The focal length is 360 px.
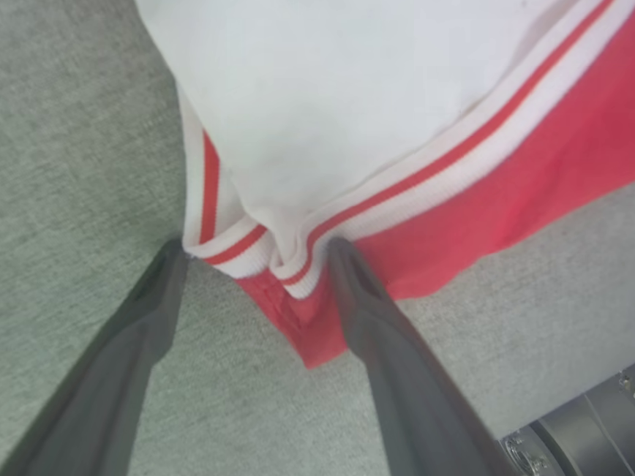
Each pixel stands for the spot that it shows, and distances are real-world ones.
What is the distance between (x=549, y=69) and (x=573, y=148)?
2.6 cm

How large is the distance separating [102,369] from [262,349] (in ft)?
0.179

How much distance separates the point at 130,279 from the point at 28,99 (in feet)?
0.161

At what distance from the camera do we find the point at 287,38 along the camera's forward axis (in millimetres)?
78

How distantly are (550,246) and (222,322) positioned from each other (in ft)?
0.360

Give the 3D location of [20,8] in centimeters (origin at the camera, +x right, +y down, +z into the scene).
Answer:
(-6.1, -4.7, 6.3)

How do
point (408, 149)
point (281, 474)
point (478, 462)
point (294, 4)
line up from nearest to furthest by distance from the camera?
point (478, 462) → point (294, 4) → point (408, 149) → point (281, 474)

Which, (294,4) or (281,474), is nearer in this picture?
(294,4)

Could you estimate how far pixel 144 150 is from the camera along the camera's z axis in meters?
0.079

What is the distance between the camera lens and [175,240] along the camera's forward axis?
0.090 meters

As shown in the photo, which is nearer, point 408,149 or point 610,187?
point 408,149

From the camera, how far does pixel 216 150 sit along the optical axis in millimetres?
83

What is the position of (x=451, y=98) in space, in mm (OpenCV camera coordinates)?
(34, -36, 95)

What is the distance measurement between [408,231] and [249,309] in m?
0.051

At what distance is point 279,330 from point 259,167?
2.00 inches

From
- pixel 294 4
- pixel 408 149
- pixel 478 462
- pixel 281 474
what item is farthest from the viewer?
pixel 281 474

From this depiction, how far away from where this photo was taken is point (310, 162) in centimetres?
9.2

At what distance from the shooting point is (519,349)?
0.492 feet

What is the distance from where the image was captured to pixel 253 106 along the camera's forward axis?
0.082 m

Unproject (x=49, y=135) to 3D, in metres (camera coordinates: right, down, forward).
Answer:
(-0.060, -0.023, 0.073)

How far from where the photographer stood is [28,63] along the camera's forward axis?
0.067 meters

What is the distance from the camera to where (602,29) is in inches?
3.80

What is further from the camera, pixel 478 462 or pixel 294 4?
pixel 294 4
